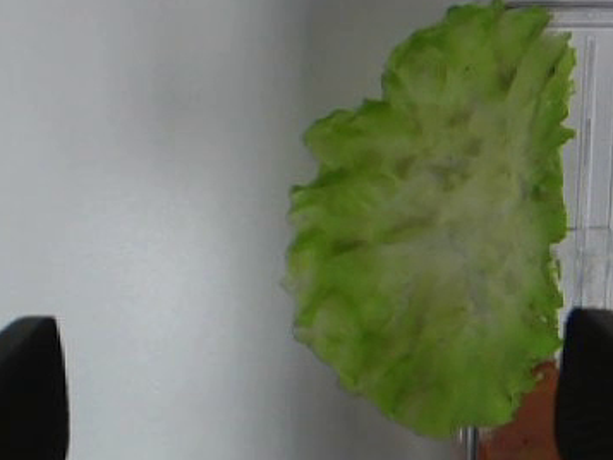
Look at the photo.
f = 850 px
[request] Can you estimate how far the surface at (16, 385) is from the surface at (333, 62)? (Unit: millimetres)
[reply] Roughly 179 millimetres in a straight line.
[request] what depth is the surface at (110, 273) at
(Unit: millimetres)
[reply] The surface at (110, 273) sits about 270 millimetres away.
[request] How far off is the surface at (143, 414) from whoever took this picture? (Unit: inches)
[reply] It's roughly 11.1 inches from the lens.
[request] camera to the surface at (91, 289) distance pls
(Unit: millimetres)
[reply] About 271 millimetres from the camera.
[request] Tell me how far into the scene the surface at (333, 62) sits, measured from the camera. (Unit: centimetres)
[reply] Around 26.2 centimetres.
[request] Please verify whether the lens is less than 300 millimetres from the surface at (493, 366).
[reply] Yes.
